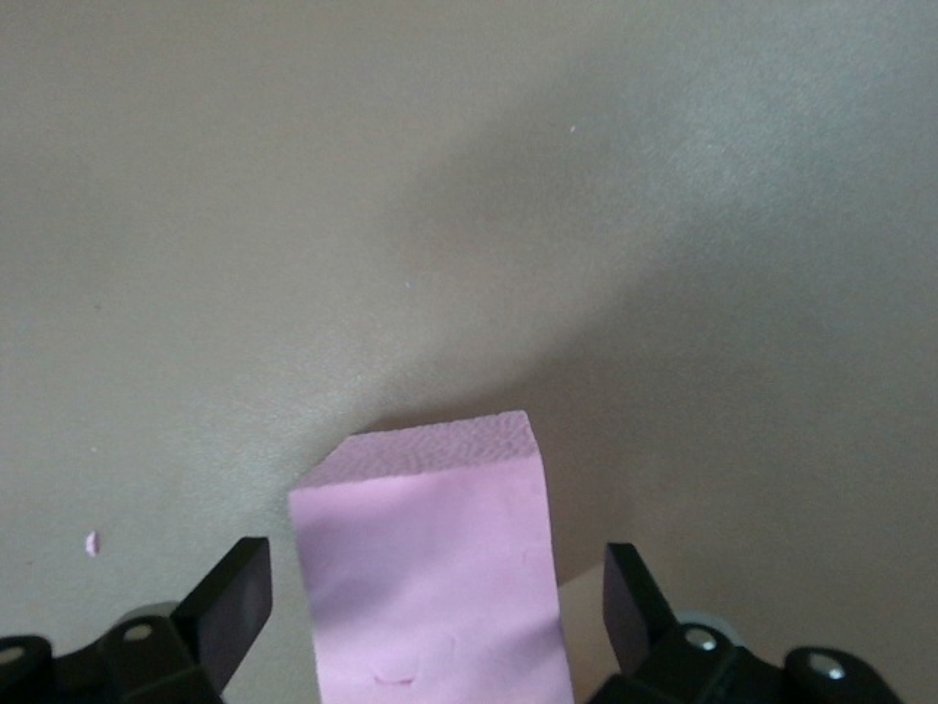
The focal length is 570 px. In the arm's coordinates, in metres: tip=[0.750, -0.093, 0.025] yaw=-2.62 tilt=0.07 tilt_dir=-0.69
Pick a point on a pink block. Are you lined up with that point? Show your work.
Pink block: pixel (421, 524)
Going straight down, the gripper lands at: (437, 573)
Error right in the image ~ -0.001 m
Error up in the image ~ 0.024 m
Image right, in the arm's axes = (cos(yaw), sin(yaw)) = (cos(-2.62), sin(-2.62)) = (-0.867, -0.498)
Image up, in the arm's axes = (-sin(yaw), cos(yaw)) = (0.498, -0.867)
Move = error right * image right + error up * image up = -0.001 * (-0.867, -0.498) + 0.024 * (0.498, -0.867) = (0.013, -0.020) m
Goal = tip + move = (0.750, -0.093) + (0.013, -0.020) = (0.763, -0.113) m
Length of the move = sqrt(0.013**2 + (-0.020)**2) = 0.024 m
Lined up (within 0.02 m)? 0.024 >= 0.02, so no
